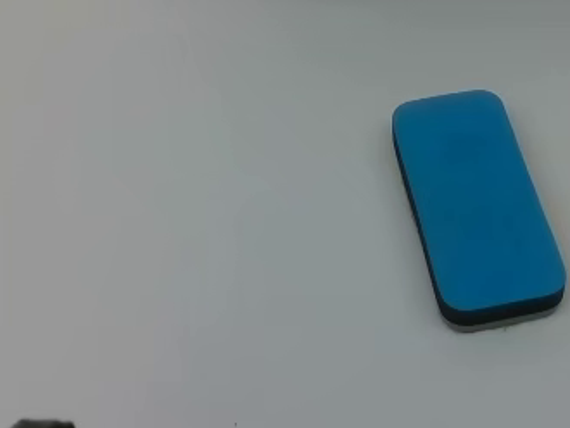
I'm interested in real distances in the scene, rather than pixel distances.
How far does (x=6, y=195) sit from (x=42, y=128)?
38 mm

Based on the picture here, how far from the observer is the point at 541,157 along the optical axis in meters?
0.44

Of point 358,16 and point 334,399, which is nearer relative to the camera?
point 334,399

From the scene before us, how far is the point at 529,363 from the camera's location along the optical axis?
389mm

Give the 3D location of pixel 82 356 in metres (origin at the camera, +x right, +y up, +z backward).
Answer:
(-0.077, -0.054, -0.413)

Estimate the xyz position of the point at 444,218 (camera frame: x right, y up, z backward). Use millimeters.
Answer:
(63, -2, -411)

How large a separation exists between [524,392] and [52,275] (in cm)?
19.3

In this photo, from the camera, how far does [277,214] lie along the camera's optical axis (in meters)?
0.44

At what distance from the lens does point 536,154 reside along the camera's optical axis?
44.3 cm

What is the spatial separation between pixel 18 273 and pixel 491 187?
0.637 feet

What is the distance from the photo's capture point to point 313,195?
0.44 meters

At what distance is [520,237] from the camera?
402 millimetres

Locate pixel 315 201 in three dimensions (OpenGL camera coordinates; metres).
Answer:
(0.013, 0.005, -0.442)

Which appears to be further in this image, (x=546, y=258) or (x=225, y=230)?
(x=225, y=230)

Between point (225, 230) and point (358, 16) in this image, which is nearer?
point (225, 230)

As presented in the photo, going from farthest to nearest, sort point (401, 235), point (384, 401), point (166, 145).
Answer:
point (166, 145) > point (401, 235) > point (384, 401)

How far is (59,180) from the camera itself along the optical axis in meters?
0.46

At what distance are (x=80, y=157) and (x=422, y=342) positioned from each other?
0.573ft

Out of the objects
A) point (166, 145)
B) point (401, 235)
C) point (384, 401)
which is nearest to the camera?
point (384, 401)

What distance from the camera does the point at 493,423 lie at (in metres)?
0.38

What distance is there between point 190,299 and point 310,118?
0.10 m

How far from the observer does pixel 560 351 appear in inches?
15.34

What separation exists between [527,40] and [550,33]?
0.037ft
